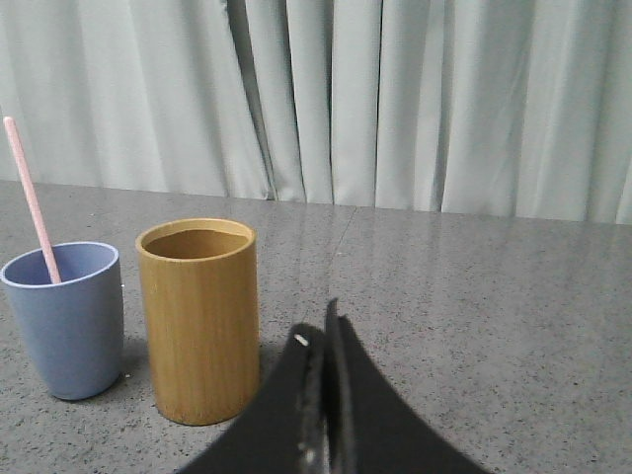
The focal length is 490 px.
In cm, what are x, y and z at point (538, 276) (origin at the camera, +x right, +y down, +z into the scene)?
(26.6, 5.9, 57.6)

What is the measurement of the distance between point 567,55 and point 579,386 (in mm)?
471

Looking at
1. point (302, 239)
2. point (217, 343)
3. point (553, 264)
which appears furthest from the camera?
point (302, 239)

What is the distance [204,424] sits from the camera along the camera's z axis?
35.0 centimetres

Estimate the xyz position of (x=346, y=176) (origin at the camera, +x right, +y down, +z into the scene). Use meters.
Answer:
(0.056, -0.082, 0.810)

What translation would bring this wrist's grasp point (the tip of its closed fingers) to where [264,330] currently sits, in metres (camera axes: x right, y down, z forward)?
(-0.050, 0.069, 0.352)

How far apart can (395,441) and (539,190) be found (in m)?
0.766

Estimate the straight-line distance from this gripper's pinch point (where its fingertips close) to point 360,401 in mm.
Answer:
38

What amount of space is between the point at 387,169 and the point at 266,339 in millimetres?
423

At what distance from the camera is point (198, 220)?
0.382 m

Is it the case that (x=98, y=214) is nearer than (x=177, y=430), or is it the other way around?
(x=177, y=430)

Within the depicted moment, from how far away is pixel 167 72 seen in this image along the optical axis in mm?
812

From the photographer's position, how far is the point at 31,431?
347mm

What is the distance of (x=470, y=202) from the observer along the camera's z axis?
78.3 centimetres

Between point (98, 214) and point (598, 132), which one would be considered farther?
point (98, 214)

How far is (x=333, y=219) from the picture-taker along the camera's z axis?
0.761 m

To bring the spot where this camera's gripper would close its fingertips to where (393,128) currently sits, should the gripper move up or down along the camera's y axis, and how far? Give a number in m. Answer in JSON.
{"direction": "up", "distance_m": 0.183}

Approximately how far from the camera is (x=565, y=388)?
0.388 metres

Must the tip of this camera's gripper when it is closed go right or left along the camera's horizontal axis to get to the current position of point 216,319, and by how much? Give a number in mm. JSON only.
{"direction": "left", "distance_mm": 67}

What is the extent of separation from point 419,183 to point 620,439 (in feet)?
1.674

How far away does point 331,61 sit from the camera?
77.5cm

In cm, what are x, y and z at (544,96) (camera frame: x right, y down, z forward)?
(33.3, -18.6, 70.5)

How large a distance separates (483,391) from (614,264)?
338 mm

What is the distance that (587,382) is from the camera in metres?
0.396

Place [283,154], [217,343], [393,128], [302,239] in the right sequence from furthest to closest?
[283,154]
[393,128]
[302,239]
[217,343]

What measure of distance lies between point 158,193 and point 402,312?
0.562m

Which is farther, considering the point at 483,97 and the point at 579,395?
the point at 483,97
